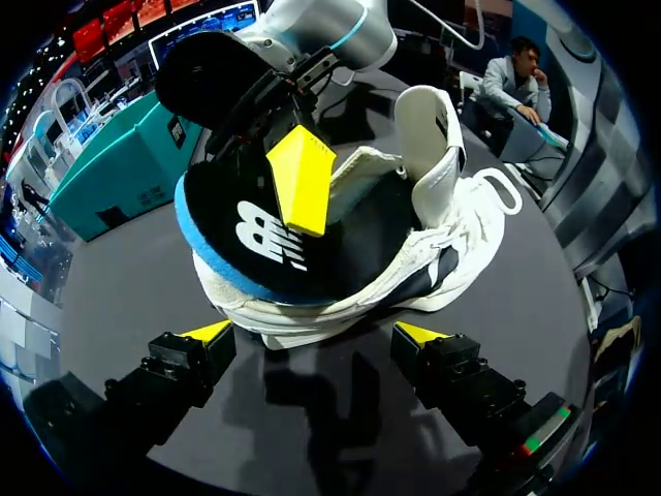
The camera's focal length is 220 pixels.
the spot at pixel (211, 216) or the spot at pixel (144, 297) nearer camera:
The spot at pixel (211, 216).
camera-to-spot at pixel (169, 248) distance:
0.239 m.
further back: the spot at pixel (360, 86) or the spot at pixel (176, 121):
The spot at pixel (360, 86).
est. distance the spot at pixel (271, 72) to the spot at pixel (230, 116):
0.040 m.
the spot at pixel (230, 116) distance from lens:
0.119 m.
